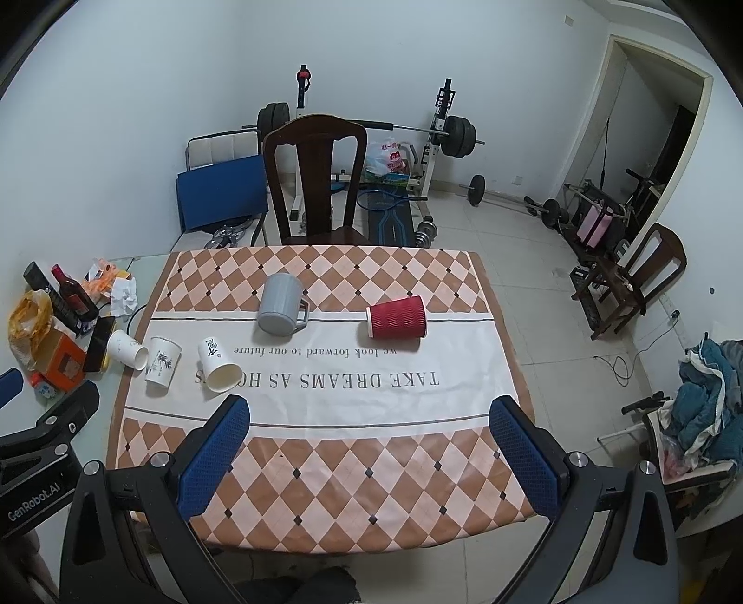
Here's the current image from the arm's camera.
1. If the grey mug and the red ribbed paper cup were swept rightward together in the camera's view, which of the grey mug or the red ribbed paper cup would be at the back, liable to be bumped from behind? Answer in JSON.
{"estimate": "the grey mug"}
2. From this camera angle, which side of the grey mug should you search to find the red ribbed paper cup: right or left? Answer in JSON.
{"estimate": "right"}
